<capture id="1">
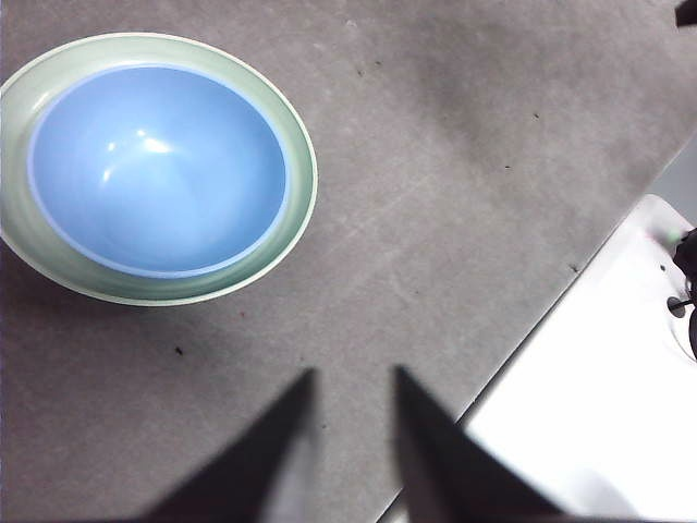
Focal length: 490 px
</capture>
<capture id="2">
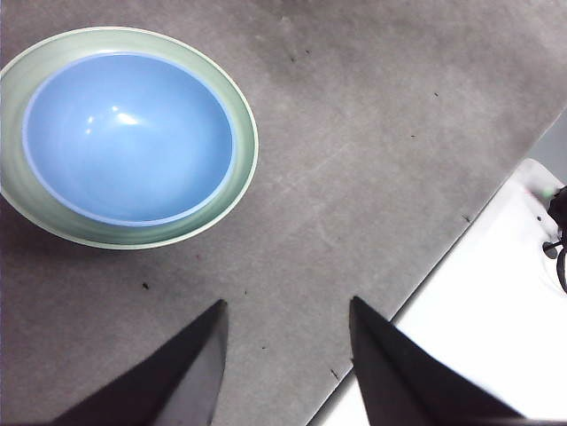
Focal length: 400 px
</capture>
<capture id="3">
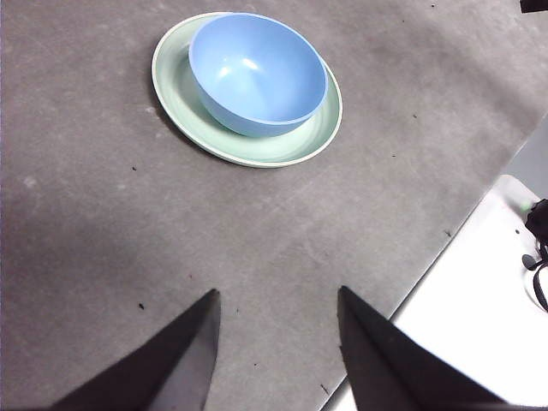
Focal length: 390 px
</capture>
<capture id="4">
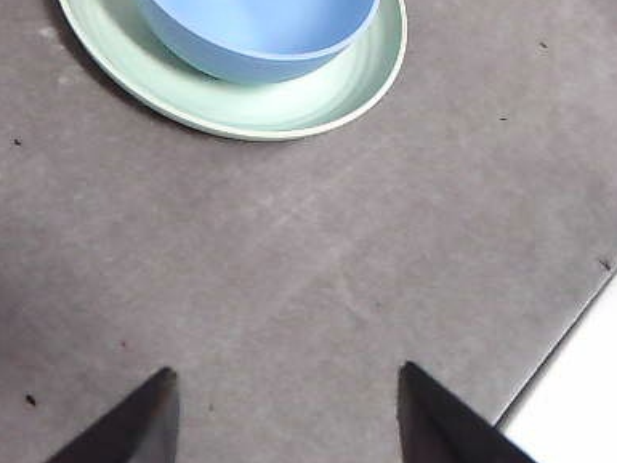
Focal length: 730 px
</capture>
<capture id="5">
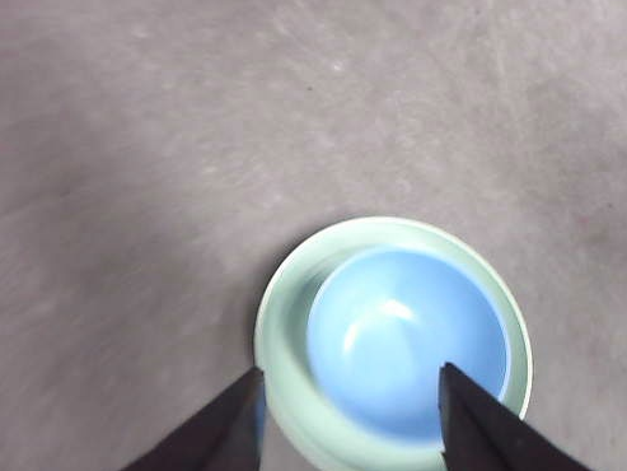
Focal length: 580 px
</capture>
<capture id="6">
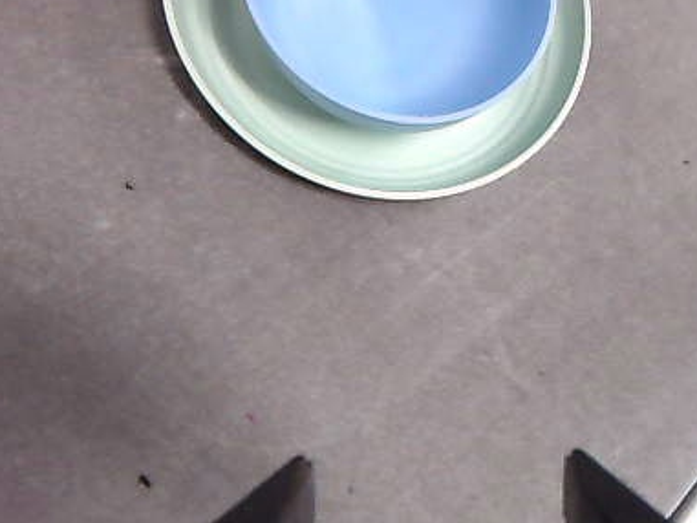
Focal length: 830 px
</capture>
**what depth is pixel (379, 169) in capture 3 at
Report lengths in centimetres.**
44.0

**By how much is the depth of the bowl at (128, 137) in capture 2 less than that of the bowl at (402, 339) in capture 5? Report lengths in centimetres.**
9.9

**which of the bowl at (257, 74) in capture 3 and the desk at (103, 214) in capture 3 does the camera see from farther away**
bowl

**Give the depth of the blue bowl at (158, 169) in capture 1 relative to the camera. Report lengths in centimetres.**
32.8

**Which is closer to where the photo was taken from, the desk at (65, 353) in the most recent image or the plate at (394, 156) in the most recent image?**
desk

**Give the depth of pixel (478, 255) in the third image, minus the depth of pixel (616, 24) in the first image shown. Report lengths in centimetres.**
-17.2

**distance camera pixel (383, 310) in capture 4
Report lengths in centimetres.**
37.0

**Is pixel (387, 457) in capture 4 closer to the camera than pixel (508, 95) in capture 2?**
yes

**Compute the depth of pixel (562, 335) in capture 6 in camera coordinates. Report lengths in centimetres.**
37.1

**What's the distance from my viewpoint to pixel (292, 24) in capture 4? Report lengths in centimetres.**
41.5

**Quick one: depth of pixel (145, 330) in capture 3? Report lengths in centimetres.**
29.1

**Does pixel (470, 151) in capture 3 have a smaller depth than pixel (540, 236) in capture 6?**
no

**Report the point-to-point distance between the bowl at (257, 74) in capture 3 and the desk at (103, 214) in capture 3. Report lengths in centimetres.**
22.8

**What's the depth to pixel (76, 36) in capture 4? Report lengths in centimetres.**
38.3

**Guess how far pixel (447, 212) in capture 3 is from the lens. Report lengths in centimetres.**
44.1

